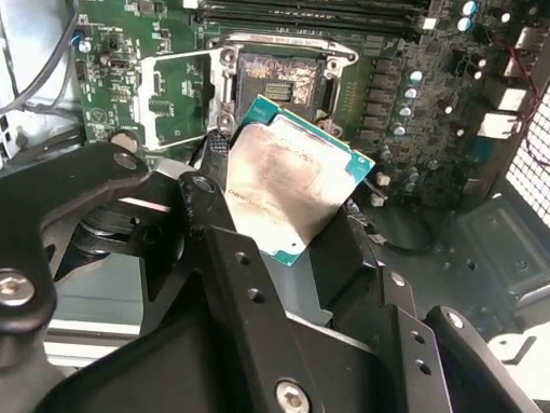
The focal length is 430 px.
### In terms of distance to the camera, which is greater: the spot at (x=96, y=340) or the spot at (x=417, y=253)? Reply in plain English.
Comparing the spot at (x=96, y=340) with the spot at (x=417, y=253), the object at greater depth is the spot at (x=417, y=253).

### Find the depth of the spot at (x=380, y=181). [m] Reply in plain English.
The image puts the spot at (x=380, y=181) at a depth of 0.331 metres.

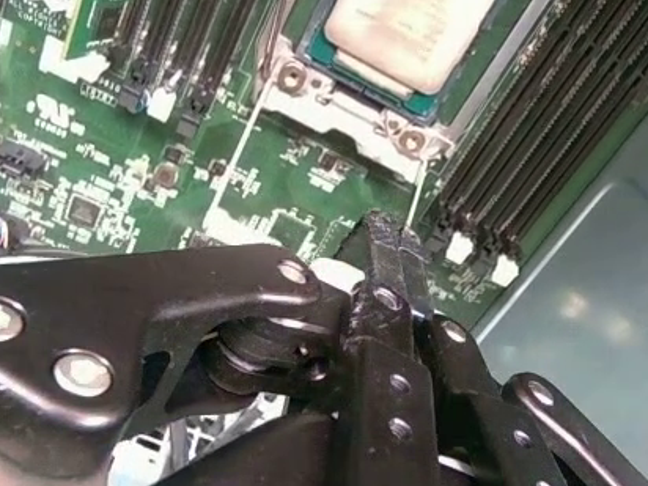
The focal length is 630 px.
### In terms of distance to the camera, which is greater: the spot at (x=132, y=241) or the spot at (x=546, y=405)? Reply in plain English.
Comparing the spot at (x=132, y=241) with the spot at (x=546, y=405), the object at greater depth is the spot at (x=132, y=241).

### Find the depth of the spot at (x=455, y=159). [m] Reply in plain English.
The image puts the spot at (x=455, y=159) at a depth of 0.228 metres.

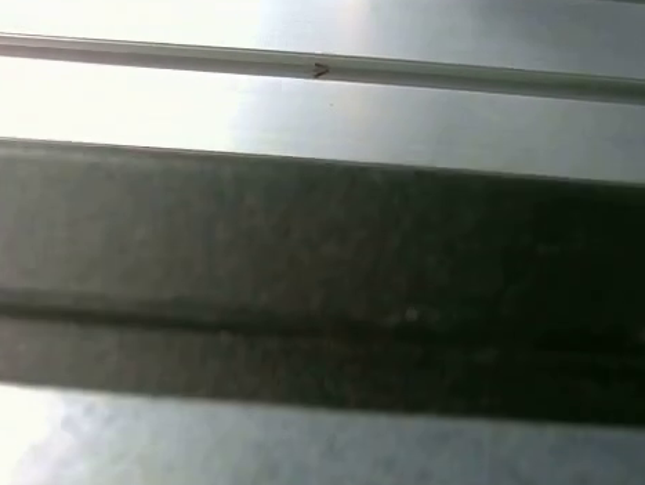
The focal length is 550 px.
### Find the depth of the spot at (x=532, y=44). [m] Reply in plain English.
The image puts the spot at (x=532, y=44) at a depth of 0.204 metres.

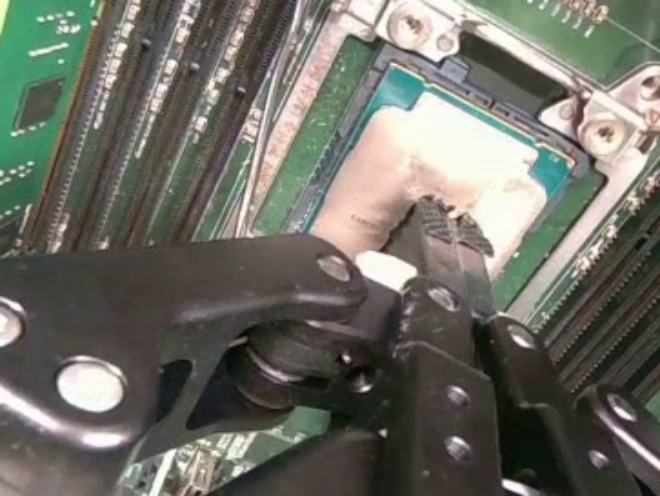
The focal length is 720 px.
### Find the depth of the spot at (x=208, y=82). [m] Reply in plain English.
The image puts the spot at (x=208, y=82) at a depth of 0.154 metres.

